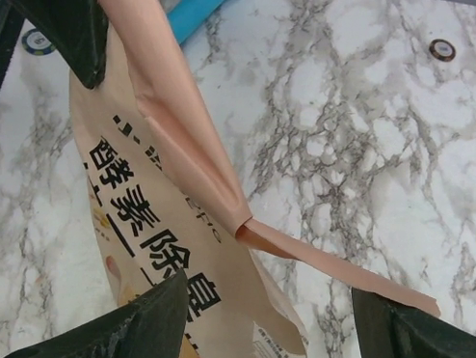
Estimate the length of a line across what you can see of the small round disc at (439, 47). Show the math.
Real size: about 3.8 cm
Endpoints: (433, 41), (451, 59)
Size in the image = sqrt((451 - 433)^2 + (59 - 41)^2) = 25 px
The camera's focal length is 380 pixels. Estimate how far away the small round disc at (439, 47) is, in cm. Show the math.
Distance = focal length * real size / size in the image = 380 * 3.8 / 25 = 57.8 cm
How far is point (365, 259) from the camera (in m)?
0.414
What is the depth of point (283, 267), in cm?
39.7
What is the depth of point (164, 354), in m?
0.117
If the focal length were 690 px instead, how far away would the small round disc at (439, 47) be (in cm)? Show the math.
Distance = focal length * real size / size in the image = 690 * 3.8 / 25 = 104.9 cm
